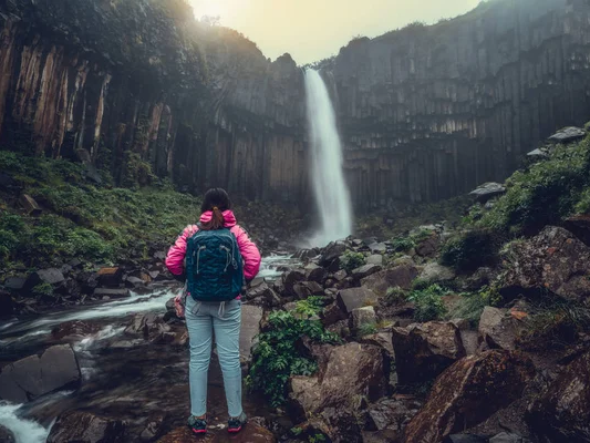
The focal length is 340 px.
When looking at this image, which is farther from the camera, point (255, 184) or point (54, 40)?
point (255, 184)

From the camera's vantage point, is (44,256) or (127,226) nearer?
(44,256)

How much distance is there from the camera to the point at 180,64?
87.6 feet

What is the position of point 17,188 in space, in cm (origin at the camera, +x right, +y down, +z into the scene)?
(-1235, -145, 1529)

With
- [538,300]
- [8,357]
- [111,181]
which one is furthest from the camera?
[111,181]

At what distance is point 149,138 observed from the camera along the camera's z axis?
86.9 feet

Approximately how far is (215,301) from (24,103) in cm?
2179

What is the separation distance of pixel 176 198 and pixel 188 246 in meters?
23.9

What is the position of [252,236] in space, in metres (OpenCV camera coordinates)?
(-3.38, 1.20, 27.67)

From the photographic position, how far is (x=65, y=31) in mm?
19682

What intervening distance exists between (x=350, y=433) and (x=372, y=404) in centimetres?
53

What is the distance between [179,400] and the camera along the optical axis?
4689 mm

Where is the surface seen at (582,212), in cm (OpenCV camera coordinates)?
(431, -14, 517)

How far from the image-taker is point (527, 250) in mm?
4700

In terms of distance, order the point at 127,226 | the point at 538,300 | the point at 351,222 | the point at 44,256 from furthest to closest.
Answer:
1. the point at 351,222
2. the point at 127,226
3. the point at 44,256
4. the point at 538,300

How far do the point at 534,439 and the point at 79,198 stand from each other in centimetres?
1977

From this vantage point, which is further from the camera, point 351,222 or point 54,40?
point 351,222

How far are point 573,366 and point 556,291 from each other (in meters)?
1.46

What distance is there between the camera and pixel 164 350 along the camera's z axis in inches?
264

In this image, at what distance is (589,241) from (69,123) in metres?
25.0

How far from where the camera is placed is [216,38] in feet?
100.0

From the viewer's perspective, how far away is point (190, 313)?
336cm

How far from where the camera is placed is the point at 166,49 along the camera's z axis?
2563cm
